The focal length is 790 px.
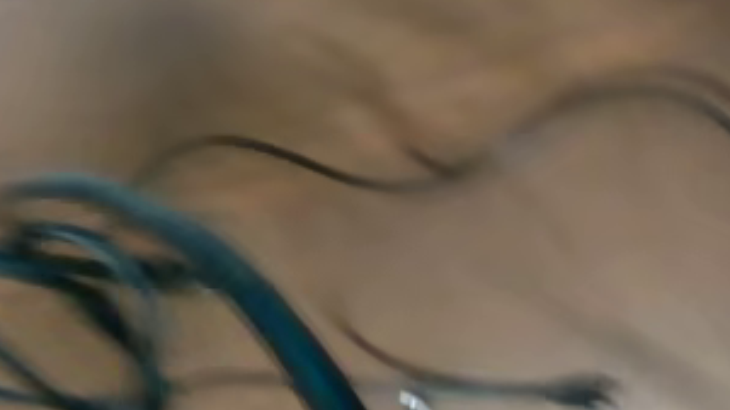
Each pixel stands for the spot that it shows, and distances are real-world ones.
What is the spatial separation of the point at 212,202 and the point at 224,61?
0.290 feet

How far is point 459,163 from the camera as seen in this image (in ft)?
1.357

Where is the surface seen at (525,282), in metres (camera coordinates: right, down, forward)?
(0.080, 0.039, 0.385)

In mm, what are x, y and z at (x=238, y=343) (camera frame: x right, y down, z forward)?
(-73, 81, 460)

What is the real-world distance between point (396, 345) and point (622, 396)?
0.392 feet

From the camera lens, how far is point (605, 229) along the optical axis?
0.371 meters

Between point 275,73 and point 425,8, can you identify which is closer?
point 425,8

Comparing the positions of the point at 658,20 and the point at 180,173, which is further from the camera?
the point at 180,173

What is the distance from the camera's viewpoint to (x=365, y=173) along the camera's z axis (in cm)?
44.0

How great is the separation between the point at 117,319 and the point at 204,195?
0.099 metres

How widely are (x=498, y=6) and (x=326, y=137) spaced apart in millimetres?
120

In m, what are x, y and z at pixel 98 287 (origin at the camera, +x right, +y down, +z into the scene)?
(-0.172, 0.054, 0.521)

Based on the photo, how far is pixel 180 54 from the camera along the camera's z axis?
1.706 feet

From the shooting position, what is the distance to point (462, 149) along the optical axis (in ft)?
1.360

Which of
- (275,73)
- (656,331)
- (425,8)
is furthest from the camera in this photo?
(275,73)

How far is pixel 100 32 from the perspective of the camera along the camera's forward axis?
1.833 ft

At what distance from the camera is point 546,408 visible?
0.369m

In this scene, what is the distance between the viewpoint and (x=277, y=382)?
0.444m

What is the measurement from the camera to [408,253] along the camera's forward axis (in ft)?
1.373

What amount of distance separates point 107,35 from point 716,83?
39.4 cm

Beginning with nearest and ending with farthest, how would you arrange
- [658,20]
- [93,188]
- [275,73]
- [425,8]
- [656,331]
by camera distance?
[656,331] → [658,20] → [425,8] → [275,73] → [93,188]

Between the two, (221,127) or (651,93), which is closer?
(651,93)

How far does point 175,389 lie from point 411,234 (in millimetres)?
177
